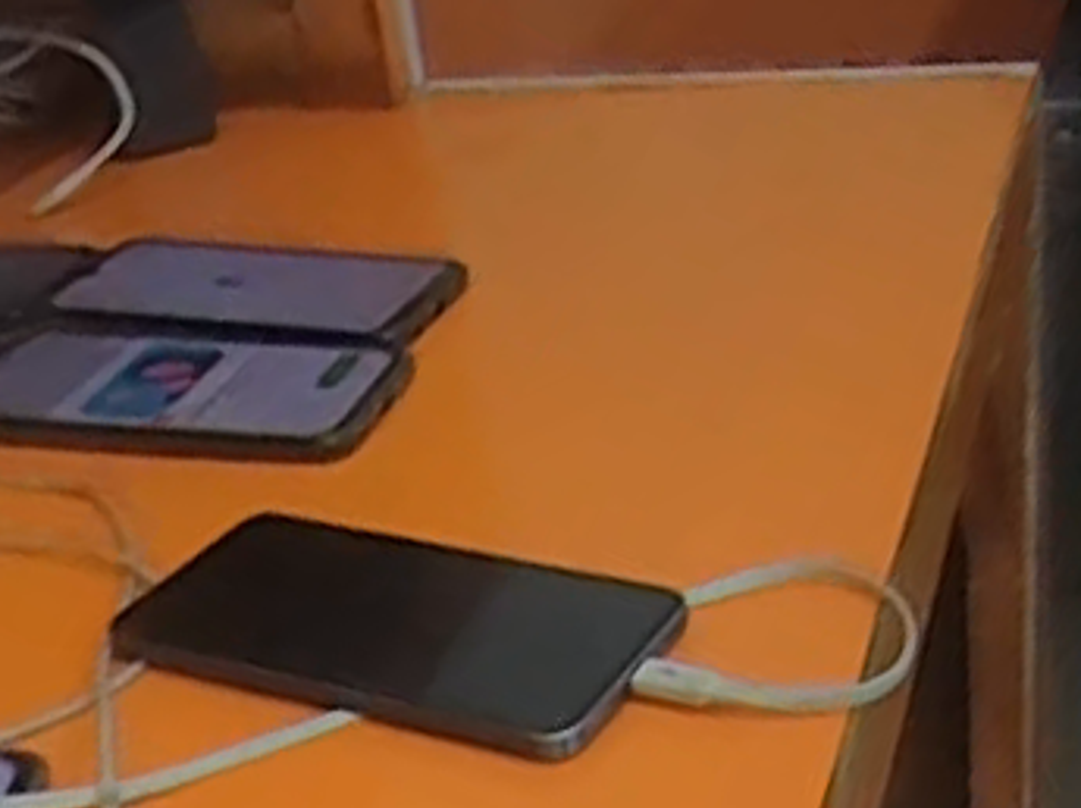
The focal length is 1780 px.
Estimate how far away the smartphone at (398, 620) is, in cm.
52.9
